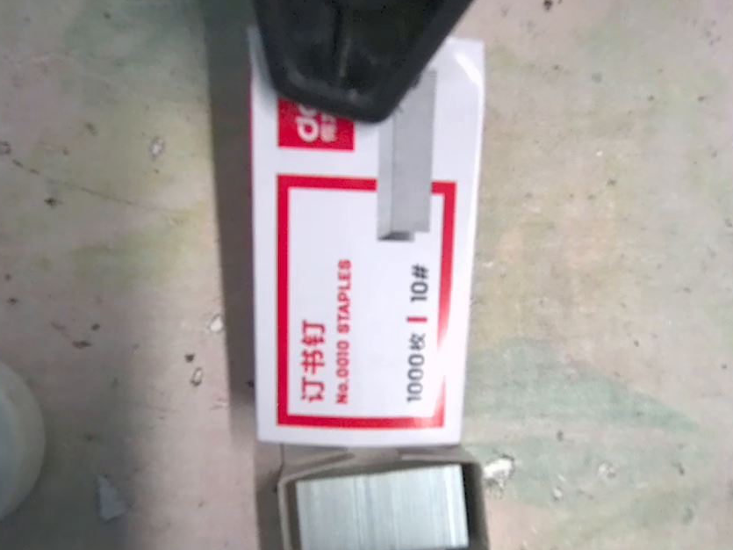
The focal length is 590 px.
**Check whether the distance from the camera to the staples at pixel (382, 519) exceeds 4 cm. (yes/no)**
yes

**Say whether the red-and-white box at pixel (364, 322) is located less than 10 cm from the camera that shot this. (yes/no)**
yes

**distance camera the short grey strip at pixel (406, 159)
Answer in cm. Number only.**
8.2

**Depth estimate for pixel (333, 481), please. Answer in cm. Number only.**
8.0

